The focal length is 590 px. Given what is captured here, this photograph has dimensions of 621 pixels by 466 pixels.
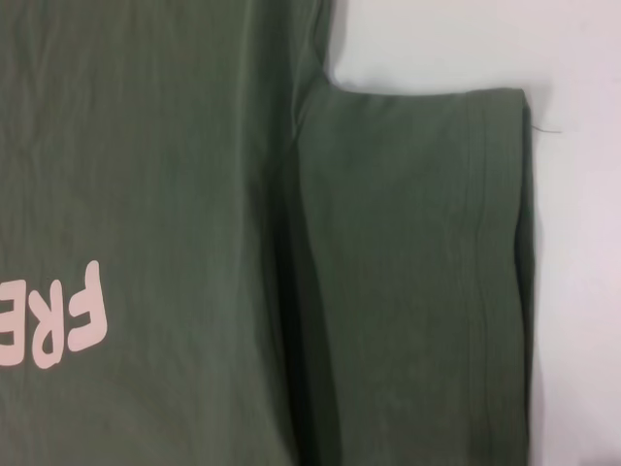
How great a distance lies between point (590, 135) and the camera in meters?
0.197

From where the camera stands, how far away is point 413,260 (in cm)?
22.4

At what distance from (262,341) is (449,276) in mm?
81

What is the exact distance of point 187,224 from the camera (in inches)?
11.67

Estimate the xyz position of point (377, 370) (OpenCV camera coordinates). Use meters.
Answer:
(0.024, 0.052, 0.227)

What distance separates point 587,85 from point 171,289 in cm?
20.6

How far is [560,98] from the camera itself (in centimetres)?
20.4

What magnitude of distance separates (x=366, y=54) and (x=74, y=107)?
8.20 inches

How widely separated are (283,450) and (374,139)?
132 mm

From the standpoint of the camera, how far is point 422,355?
217mm

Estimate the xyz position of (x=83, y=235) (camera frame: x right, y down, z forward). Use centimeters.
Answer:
(-13.6, 0.0, 34.6)

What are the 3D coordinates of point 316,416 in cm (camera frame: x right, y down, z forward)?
(0.0, 7.3, 23.9)

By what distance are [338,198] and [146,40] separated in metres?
0.169

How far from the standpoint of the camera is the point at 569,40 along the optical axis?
205 mm

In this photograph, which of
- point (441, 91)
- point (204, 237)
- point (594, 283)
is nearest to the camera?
point (594, 283)

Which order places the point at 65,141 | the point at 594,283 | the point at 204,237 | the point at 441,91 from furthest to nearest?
the point at 65,141 > the point at 204,237 > the point at 441,91 > the point at 594,283

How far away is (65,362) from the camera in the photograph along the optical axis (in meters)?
0.338

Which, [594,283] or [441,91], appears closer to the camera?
[594,283]

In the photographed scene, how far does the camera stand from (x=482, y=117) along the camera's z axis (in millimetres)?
217

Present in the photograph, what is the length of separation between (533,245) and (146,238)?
0.652ft

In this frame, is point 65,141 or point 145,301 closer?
point 145,301

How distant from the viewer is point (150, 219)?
31.4 cm

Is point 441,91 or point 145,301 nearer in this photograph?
point 441,91
